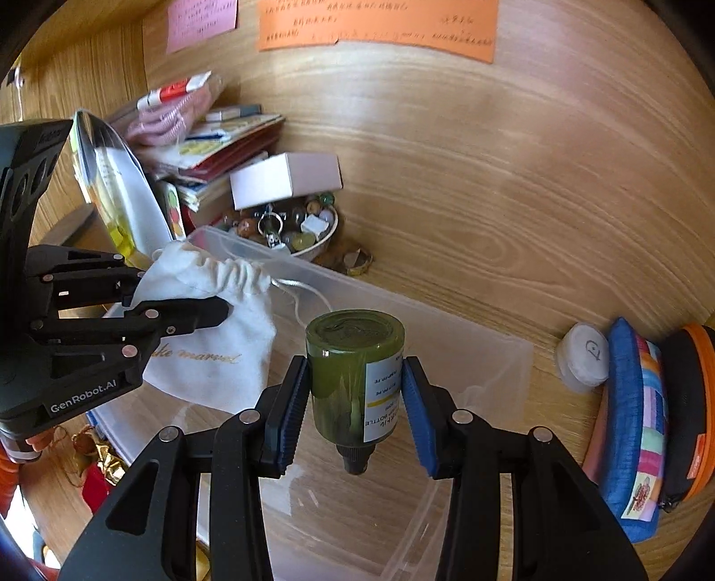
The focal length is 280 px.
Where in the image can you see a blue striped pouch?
(634, 429)

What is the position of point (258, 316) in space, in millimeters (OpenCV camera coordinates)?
(-54, 11, 153)

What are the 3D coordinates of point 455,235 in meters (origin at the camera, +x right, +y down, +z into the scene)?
(0.090, -0.055, 0.227)

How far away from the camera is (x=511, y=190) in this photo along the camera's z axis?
17.6cm

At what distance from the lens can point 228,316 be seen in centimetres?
14.8

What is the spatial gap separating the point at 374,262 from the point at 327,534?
247 millimetres

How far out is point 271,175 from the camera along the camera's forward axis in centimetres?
18.8

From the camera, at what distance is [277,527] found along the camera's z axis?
0.412 ft

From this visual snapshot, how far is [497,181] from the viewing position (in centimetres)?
17.8

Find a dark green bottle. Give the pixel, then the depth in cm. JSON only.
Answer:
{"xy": [352, 380], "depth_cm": 10.0}

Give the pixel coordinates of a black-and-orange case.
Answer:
[688, 402]

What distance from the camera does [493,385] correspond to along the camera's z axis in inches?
6.38

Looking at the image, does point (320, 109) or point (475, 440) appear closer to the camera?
point (475, 440)

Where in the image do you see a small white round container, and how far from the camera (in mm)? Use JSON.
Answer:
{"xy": [583, 355], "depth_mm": 180}

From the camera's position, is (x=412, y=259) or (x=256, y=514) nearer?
(x=256, y=514)

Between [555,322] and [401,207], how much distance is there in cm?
19.1

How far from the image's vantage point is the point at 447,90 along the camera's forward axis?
0.15 m

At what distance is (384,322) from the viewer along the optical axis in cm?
11.9

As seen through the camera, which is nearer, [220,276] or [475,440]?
[475,440]

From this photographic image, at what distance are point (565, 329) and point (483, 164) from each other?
0.18m

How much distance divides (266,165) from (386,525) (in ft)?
0.87
